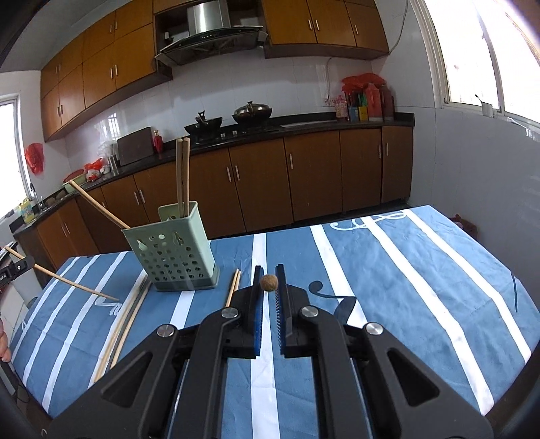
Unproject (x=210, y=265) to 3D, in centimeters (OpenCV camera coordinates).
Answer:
(-10.2, 8.0, 34.6)

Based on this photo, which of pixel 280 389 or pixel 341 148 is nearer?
pixel 280 389

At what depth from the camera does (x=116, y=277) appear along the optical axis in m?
0.391

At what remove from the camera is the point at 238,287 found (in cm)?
33.7

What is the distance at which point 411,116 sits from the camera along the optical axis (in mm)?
1326

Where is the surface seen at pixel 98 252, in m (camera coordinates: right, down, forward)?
(-1.712, 0.329, 1.545)

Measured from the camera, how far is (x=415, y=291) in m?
0.256

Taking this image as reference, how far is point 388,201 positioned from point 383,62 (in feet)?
4.616

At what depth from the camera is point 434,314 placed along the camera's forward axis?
0.208 m

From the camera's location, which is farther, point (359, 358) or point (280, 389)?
point (280, 389)

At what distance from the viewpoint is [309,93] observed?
1.711 meters

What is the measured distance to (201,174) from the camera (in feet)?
4.576

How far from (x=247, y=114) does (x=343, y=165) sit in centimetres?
81.6

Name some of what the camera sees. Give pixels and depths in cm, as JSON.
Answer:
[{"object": "chopstick", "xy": [269, 282], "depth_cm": 10.0}, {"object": "green perforated utensil holder", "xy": [173, 250], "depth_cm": 30.3}]

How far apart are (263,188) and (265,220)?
255 mm

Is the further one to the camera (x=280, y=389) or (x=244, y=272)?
(x=244, y=272)

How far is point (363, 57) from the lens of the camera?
147.8 cm

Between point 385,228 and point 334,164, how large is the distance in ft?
3.765
